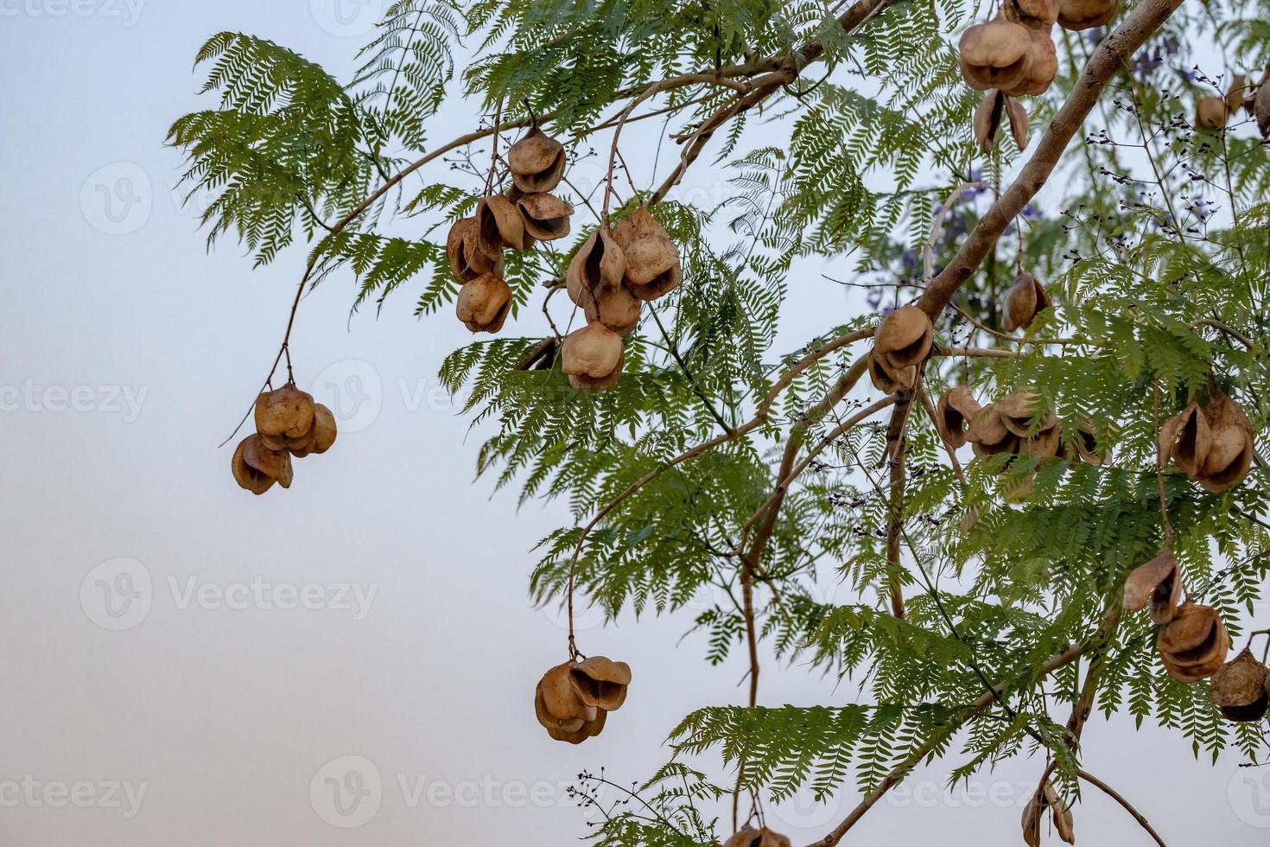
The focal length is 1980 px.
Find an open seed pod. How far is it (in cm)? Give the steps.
Location: (1226, 446)
Edges: (1222, 493), (1228, 398)
Size in pixels = √((1228 - 1222)² + (493 - 398)²) = 95 px
Real size ≈ 5.6 cm
Distance = focal length · real size / size in pixels = 1980 · 5.6 / 95 = 116.7 cm
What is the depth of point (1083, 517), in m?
1.295
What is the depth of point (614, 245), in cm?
114.5
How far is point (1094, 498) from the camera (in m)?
1.316
